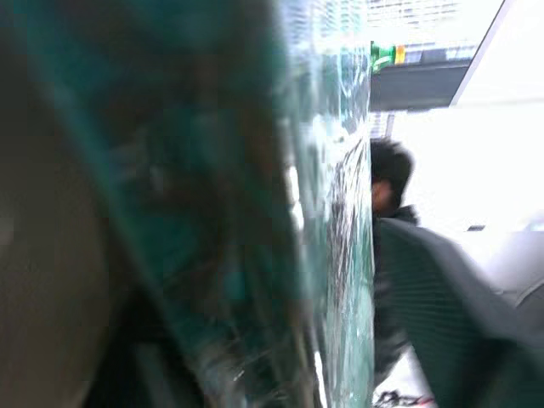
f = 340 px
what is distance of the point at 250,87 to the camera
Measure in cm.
5.8 cm

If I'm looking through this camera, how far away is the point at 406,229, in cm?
8.6 cm

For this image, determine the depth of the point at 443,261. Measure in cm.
7.2 cm

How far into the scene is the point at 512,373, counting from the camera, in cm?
6.3 cm

